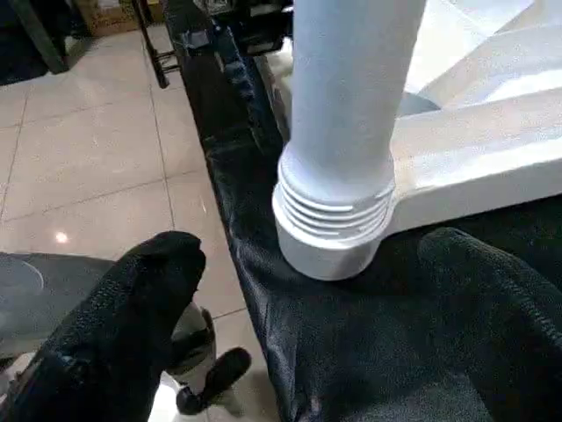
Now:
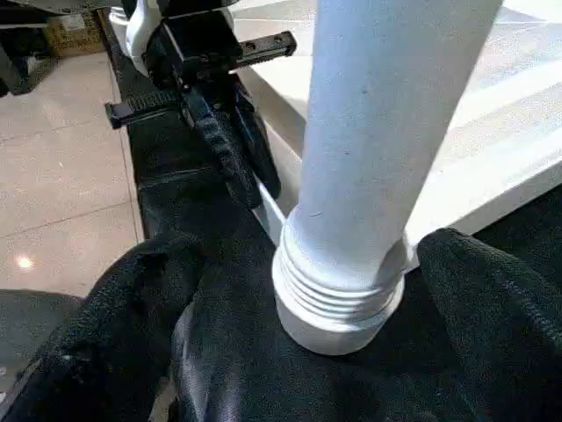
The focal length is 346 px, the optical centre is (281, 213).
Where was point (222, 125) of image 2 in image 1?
moved
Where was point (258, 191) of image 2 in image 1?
moved
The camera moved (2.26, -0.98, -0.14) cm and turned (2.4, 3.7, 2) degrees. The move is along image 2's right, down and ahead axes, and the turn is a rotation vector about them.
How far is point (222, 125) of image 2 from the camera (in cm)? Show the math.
Match in image 1: it moved, so can't triangulate
Depth ≈ 20.3 cm
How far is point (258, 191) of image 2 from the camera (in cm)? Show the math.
Match in image 1: it moved, so can't triangulate
Depth ≈ 20.3 cm
